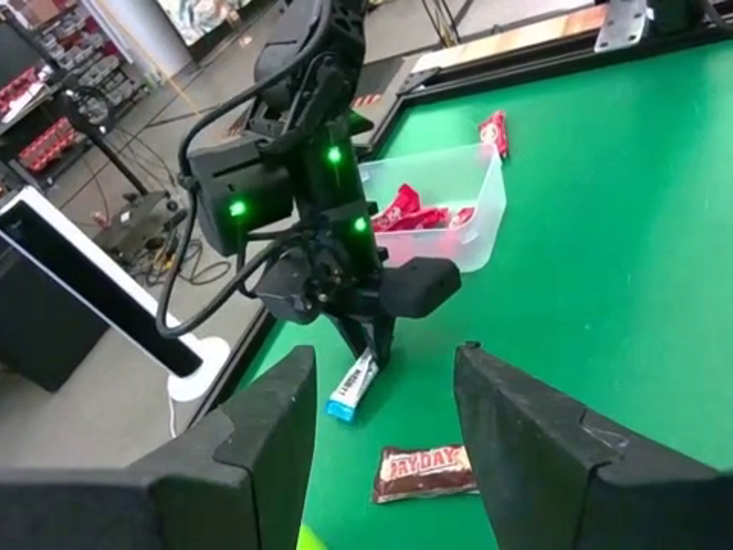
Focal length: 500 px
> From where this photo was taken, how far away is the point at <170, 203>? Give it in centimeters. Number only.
321.4
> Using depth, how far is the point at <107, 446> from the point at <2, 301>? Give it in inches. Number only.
34.4
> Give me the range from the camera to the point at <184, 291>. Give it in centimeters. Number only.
245.2
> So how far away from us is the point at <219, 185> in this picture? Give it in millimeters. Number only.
334
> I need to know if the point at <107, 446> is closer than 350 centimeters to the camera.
yes
